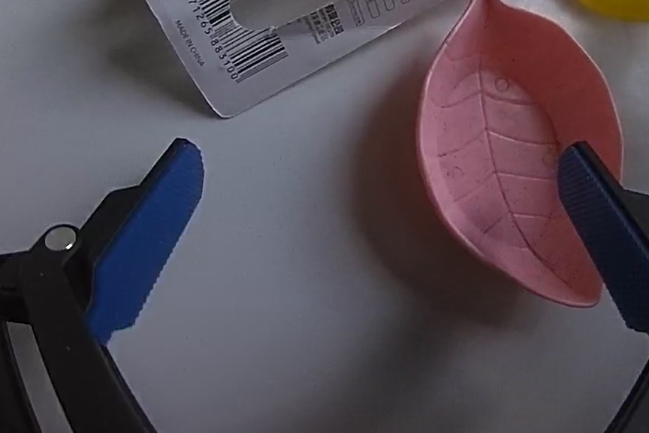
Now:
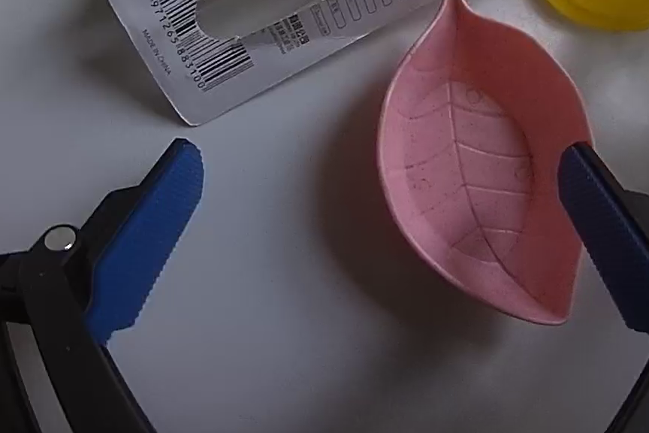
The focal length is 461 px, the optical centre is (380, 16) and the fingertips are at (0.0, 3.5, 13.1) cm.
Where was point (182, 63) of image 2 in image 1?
[215, 54]
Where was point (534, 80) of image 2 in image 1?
[561, 68]
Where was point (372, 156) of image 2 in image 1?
[412, 142]
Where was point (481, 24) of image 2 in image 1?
[511, 13]
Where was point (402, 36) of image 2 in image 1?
[435, 25]
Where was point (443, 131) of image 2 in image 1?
[474, 118]
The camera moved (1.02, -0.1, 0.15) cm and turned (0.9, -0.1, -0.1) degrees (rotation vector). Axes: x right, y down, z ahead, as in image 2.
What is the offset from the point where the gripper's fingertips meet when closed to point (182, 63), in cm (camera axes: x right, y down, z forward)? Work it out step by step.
Match in image 1: (215, 54)
Lens distortion: too large to triangulate
Depth: about 12.1 cm
Right of the camera: about -5.6 cm
Down from the camera: about 1.3 cm
From the fingertips = (right, down, depth) - fingertips = (-5.6, 1.3, 12.1) - (0.0, 3.5, 13.1) = (-5.6, -2.2, -1.0) cm
Between the fingers? no
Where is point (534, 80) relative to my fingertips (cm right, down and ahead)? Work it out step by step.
Match in image 1: (561, 68)
Lens distortion: too large to triangulate
Depth: about 13.3 cm
Right of the camera: about 4.6 cm
Down from the camera: about 1.9 cm
From the fingertips = (right, down, depth) - fingertips = (4.6, 1.9, 13.3) - (0.0, 3.5, 13.1) = (4.6, -1.6, 0.2) cm
Between the fingers? maybe
